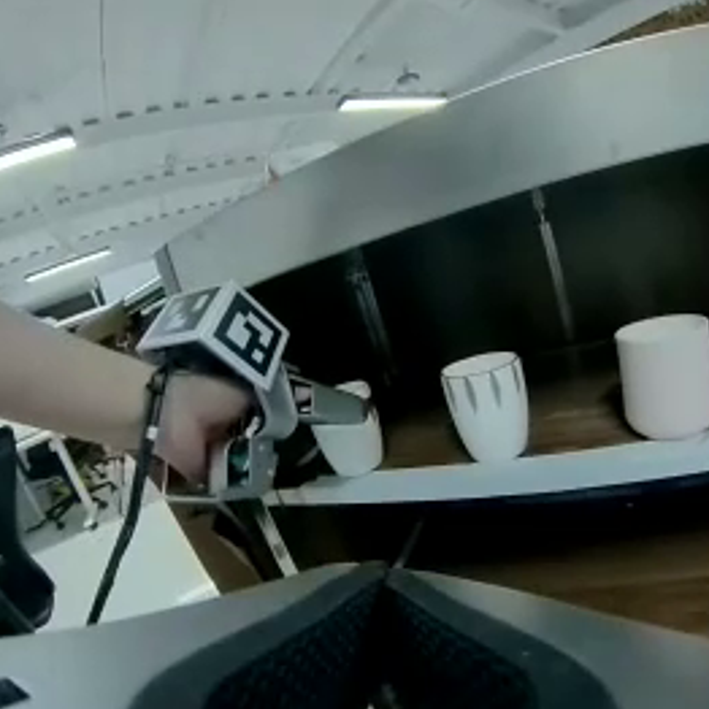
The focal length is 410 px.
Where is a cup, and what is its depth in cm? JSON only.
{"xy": [485, 385], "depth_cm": 35.6}
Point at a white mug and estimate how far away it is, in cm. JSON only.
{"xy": [353, 447], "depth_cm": 44.2}
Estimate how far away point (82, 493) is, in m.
2.483
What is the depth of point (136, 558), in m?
1.847
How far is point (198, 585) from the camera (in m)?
1.509
